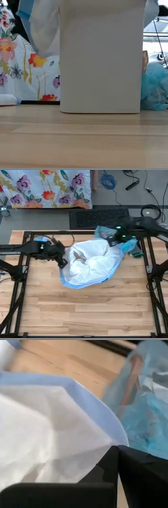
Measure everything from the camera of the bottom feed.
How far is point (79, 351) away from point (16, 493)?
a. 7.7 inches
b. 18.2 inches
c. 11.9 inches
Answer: b. 18.2 inches
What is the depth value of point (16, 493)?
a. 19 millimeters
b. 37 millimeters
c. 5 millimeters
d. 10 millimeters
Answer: b. 37 millimeters
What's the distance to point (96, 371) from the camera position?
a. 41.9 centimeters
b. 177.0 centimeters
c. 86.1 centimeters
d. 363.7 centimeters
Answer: a. 41.9 centimeters
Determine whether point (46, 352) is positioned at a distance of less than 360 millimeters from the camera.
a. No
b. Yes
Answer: a. No
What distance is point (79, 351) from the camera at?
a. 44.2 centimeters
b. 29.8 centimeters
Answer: a. 44.2 centimeters
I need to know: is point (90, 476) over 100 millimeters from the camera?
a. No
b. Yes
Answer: a. No
